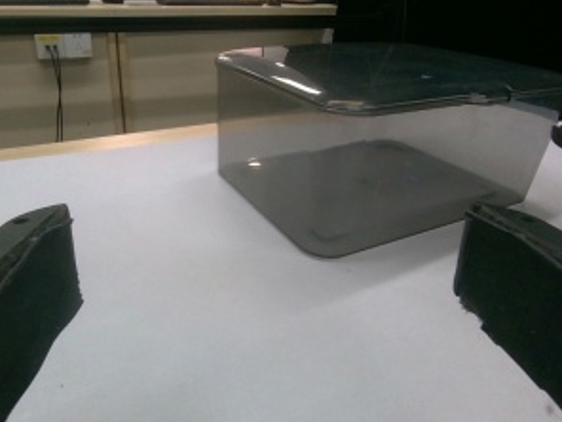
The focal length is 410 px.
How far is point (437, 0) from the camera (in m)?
1.33
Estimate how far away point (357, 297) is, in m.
0.24
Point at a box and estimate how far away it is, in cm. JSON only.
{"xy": [378, 134], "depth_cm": 23.2}
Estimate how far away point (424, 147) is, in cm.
25.4
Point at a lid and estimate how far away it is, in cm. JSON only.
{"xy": [361, 78], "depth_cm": 26.4}
